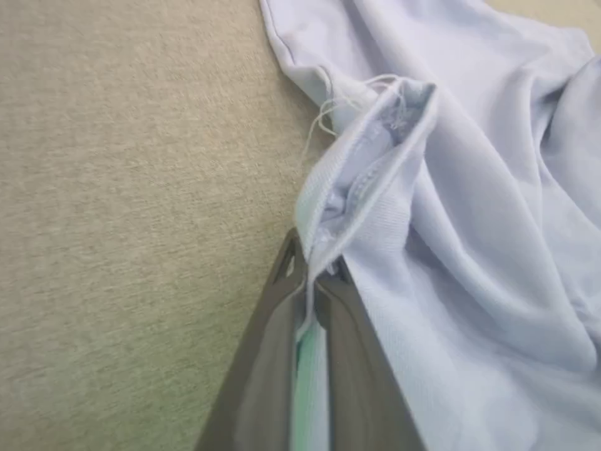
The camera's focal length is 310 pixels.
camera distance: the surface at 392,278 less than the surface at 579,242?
Yes
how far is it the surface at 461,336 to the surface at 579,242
8.7 cm
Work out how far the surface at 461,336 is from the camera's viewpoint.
14.2 cm
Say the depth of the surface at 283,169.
14.9 cm
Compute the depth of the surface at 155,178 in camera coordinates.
13.2 cm
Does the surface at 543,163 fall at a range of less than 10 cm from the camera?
No
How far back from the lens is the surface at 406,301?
12.8 cm
